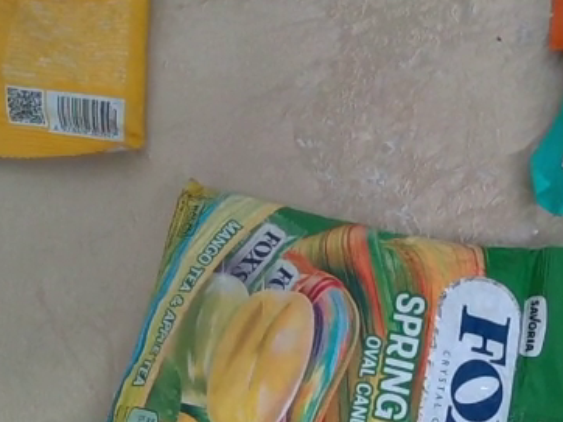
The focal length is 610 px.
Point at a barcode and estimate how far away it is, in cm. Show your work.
Position in the image: (90, 116)
Opposite edges: (48, 112), (122, 120)
Apparent size = sqrt((122 - 48)^2 + (120 - 112)^2) = 74 px
Physical size: about 3.1 cm
Depth = focal length * physical size / apparent size = 610 * 3.1 / 74 = 25.6 cm
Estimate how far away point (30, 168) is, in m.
0.259
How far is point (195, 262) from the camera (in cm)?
22.0
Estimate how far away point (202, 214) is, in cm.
23.0
